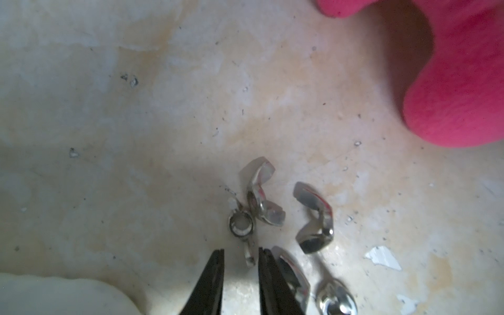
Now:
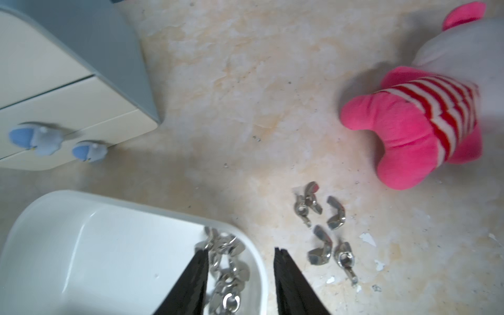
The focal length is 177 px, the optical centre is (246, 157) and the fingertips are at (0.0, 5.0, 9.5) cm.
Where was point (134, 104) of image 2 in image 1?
out of view
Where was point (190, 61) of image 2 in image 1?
out of view
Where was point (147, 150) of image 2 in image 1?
out of view
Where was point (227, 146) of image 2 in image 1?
[70, 109]
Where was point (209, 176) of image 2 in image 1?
[44, 182]
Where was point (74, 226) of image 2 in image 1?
out of view
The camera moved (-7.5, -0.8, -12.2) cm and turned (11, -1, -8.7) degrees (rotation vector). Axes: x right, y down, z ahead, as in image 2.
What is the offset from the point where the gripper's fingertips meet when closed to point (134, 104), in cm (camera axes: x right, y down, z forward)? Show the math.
Match in image 1: out of view, so can't triangulate
Depth: about 18.0 cm
Right of the camera: about -11.4 cm
Down from the camera: about -5.1 cm
From the fingertips = (right, down, depth) - fingertips = (-11.4, -5.1, 18.0) - (0.0, 5.0, 9.5) = (-11.4, -10.1, 8.5) cm
Is that point where the fingertips would close? no
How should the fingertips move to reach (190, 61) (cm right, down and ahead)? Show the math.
Match in image 1: out of view, so can't triangulate
Depth: about 25.4 cm
Right of the camera: about -8.1 cm
Down from the camera: about -13.0 cm
From the fingertips = (right, down, depth) - fingertips = (-8.1, -13.0, 25.4) - (0.0, 5.0, 9.5) = (-8.1, -18.0, 15.9) cm
Is that point where the fingertips would close? no
